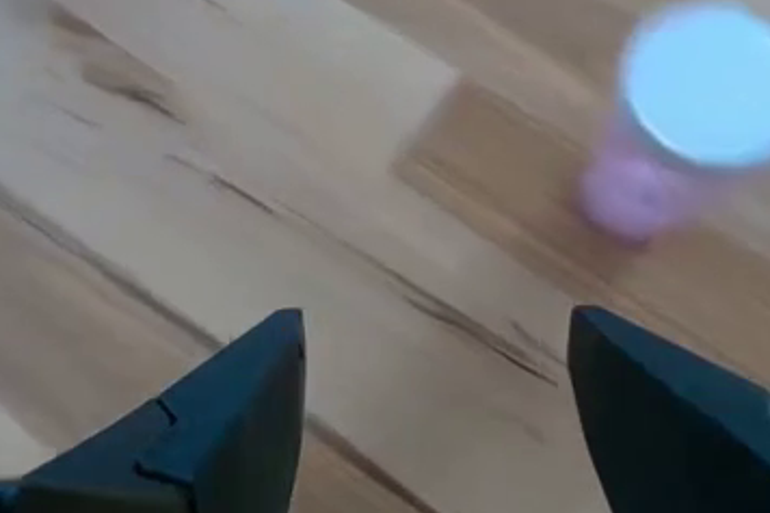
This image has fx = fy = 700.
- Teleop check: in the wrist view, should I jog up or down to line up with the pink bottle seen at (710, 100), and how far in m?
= up: 0.035
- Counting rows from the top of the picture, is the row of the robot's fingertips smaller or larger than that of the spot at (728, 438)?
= smaller
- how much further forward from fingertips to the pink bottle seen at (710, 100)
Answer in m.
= 0.009
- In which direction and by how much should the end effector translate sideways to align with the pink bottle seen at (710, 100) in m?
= right: 0.039
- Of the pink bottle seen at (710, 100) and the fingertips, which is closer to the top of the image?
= the pink bottle seen at (710, 100)
